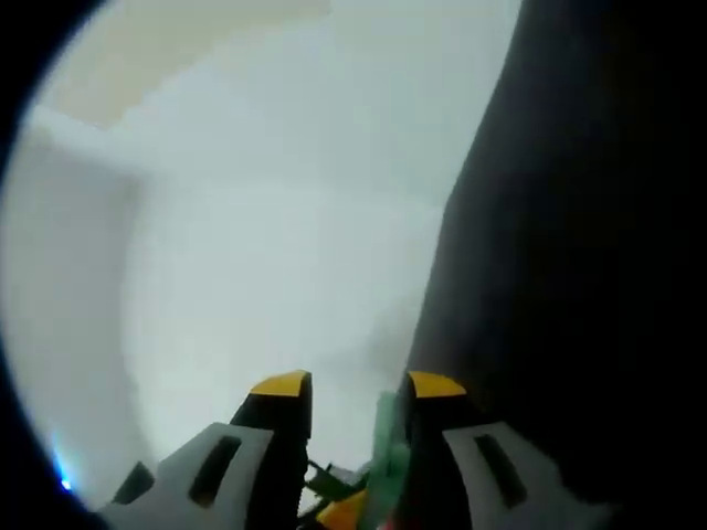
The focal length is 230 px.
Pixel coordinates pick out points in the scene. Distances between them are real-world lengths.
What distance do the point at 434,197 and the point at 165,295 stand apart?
1109mm

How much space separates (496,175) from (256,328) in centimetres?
72.6

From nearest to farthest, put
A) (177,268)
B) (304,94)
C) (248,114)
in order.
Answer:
(304,94) < (248,114) < (177,268)

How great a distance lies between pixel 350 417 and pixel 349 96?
2.558ft

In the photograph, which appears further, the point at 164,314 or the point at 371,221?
the point at 164,314

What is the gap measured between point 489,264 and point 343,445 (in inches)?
30.17

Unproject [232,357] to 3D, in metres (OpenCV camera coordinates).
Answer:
(-0.429, 0.313, 0.694)

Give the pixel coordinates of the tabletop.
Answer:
(584, 276)

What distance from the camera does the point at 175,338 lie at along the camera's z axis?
76.2 cm

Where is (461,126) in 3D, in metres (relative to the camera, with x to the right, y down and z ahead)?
(0.150, -0.200, 0.261)

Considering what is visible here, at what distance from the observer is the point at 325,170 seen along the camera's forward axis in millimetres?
518

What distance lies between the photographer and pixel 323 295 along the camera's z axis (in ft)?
2.097

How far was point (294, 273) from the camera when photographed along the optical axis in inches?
25.89

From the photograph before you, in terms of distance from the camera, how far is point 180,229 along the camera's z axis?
766 mm

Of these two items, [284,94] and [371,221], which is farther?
[371,221]

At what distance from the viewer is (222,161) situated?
0.520m

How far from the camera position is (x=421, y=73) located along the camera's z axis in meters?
0.187

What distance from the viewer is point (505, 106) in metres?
0.125
